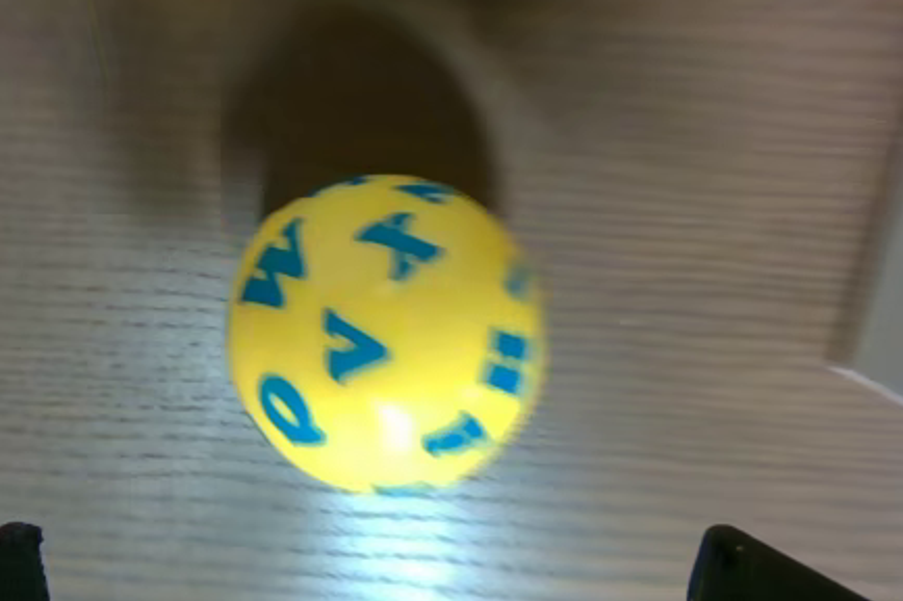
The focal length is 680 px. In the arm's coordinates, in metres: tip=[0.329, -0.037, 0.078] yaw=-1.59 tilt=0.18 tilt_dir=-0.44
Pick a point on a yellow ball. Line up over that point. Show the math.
Yellow ball: pixel (388, 346)
Spot straight below the gripper: (343, 466)
Gap right in the picture ≈ 0.008 m
Gap up in the picture ≈ 0.023 m
Picture right, in the arm's axes = (cos(yaw), sin(yaw)) = (cos(-1.59), sin(-1.59)) = (-0.019, -1.000)
Picture up, in the arm's axes = (-sin(yaw), cos(yaw)) = (1.000, -0.019)
Move = gap right * picture right + gap up * picture up = 0.008 * (-0.019, -1.000) + 0.023 * (1.000, -0.019) = (0.023, -0.008) m
Target = tip + move = (0.329, -0.037) + (0.023, -0.008) = (0.352, -0.045) m
Length of the move = sqrt(0.023^2 + (-0.008)^2) = 0.024 m
Lined up before moving (within 0.02 m)? 0.024 >= 0.02, so no
